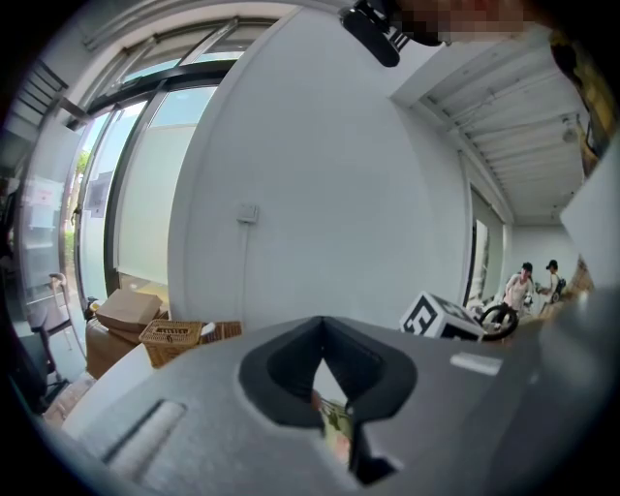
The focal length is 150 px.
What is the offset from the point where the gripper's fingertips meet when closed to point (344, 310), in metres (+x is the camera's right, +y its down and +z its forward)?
(0.162, 0.305, 0.669)

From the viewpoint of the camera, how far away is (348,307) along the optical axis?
2.575ft

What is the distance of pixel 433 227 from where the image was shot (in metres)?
0.98

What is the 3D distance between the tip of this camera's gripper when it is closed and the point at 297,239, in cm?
59.5

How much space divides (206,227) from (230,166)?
1.009 feet

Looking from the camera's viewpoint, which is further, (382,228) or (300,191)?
(382,228)

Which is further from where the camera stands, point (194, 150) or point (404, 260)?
point (404, 260)

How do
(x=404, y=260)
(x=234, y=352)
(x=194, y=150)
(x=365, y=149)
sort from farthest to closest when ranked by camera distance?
(x=404, y=260) > (x=365, y=149) > (x=194, y=150) > (x=234, y=352)

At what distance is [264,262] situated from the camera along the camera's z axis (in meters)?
0.66

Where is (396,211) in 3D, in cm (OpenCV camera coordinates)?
(52.9, -22.9, 85.3)

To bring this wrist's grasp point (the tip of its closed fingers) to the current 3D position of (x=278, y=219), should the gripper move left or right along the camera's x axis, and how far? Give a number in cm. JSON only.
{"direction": "left", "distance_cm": 17.5}

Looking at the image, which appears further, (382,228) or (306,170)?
(382,228)

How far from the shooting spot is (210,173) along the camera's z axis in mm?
561

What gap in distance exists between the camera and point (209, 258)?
1.919 feet

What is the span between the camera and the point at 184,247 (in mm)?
545

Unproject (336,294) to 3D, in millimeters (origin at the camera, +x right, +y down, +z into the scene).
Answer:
(121, 258, 760)

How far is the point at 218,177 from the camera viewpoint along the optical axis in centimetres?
57.4

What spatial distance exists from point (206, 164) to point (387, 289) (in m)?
1.23

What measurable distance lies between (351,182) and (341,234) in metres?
0.30

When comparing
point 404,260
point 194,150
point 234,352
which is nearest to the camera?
point 234,352

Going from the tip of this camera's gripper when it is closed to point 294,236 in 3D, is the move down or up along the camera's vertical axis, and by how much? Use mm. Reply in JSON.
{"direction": "up", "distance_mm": 103}

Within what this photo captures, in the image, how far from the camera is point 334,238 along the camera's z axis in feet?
2.44

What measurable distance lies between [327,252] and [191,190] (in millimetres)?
733

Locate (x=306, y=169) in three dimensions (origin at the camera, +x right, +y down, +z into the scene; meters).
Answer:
(-0.039, -0.395, 0.684)

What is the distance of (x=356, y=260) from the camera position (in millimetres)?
785

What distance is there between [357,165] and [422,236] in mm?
705

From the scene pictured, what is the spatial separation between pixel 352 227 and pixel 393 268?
0.41 metres
